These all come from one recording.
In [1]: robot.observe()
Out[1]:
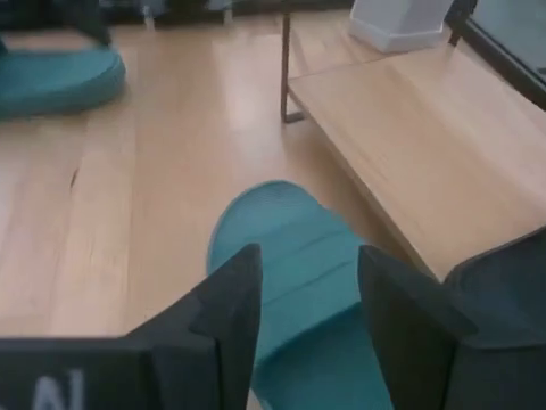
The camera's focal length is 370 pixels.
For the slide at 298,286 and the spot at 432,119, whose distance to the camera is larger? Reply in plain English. Seen from the camera, of the slide at 298,286 and the spot at 432,119 the further one is the spot at 432,119.
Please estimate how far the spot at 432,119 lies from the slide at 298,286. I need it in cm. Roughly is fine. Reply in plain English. The real-world distance between the spot at 432,119 and the slide at 298,286 is approximately 21 centimetres.
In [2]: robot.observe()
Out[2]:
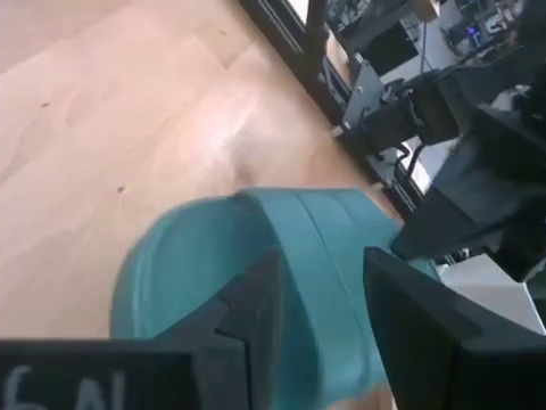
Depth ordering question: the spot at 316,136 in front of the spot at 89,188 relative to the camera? No
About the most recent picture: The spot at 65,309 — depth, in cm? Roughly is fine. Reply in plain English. Looking through the camera, the spot at 65,309 is about 21 centimetres away.
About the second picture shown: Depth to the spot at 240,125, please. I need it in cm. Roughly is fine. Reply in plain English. The range from the camera to the spot at 240,125 is 37 centimetres.
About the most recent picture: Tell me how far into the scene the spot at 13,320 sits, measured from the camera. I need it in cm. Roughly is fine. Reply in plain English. Seen from the camera, the spot at 13,320 lies at a depth of 19 centimetres.
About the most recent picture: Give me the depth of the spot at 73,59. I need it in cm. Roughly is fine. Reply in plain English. The spot at 73,59 has a depth from the camera of 26 centimetres.
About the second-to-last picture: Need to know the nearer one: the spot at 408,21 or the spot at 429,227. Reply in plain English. Of the spot at 408,21 and the spot at 429,227, the shallower in depth is the spot at 429,227.
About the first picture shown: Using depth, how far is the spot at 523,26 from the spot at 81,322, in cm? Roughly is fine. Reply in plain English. Measured point to point, the spot at 523,26 and the spot at 81,322 are 286 centimetres apart.
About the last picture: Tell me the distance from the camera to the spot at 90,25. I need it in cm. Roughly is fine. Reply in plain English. The estimated depth of the spot at 90,25 from the camera is 28 centimetres.
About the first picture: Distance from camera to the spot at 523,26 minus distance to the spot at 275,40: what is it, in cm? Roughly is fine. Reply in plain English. The distance from the camera to the spot at 523,26 minus the distance to the spot at 275,40 comes out to 175 centimetres.
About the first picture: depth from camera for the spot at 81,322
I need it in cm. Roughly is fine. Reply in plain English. The distance from the camera to the spot at 81,322 comes out to 25 centimetres.
